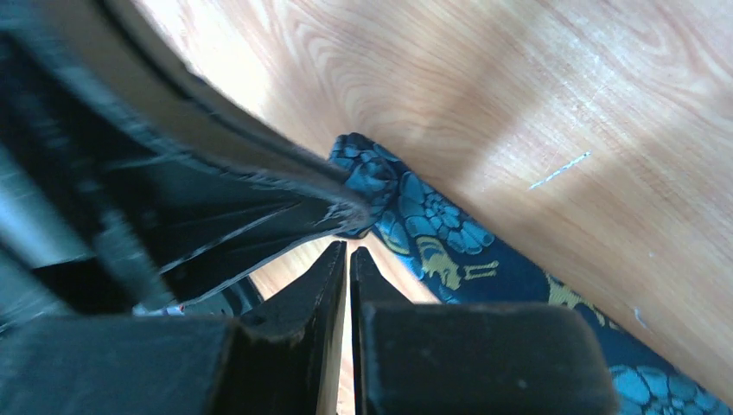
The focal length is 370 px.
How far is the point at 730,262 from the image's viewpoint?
10.5cm

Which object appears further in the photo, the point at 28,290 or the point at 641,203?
the point at 641,203

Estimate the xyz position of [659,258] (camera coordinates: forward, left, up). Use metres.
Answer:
(0.116, -0.094, -0.017)

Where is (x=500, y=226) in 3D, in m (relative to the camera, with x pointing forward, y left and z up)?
(0.146, -0.054, -0.009)

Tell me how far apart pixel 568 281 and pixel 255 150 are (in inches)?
4.66

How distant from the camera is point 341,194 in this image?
0.444 ft

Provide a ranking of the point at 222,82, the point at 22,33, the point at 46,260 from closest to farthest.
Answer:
1. the point at 22,33
2. the point at 46,260
3. the point at 222,82

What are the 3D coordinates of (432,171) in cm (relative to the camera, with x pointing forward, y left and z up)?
(15.9, -3.0, 1.4)

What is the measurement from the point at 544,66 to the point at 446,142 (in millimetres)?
44

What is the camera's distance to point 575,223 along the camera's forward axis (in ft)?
0.422

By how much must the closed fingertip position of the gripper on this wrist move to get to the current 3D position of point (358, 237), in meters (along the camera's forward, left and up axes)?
(0.033, -0.004, 0.002)

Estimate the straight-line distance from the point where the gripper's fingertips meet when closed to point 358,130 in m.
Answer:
0.062

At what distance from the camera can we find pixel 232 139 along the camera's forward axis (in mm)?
103

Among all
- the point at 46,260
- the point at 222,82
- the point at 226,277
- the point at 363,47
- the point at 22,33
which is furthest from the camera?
the point at 222,82

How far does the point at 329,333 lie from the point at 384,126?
0.333ft

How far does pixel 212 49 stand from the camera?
0.776 ft

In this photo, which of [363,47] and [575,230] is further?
[363,47]

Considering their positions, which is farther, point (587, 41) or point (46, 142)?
point (587, 41)

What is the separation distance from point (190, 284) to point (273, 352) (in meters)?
0.097

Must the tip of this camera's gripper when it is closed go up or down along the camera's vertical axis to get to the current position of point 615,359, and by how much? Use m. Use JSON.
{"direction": "down", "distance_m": 0.032}

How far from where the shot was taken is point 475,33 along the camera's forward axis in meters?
0.133

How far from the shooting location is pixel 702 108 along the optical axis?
0.101 metres

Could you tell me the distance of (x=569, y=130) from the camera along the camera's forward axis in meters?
0.122

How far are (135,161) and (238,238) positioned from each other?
5.1 cm

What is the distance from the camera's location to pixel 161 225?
0.361 ft

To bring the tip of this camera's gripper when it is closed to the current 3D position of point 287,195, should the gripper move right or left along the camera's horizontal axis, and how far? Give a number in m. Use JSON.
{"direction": "left", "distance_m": 0.019}

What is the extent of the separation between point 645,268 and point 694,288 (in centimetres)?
1.3
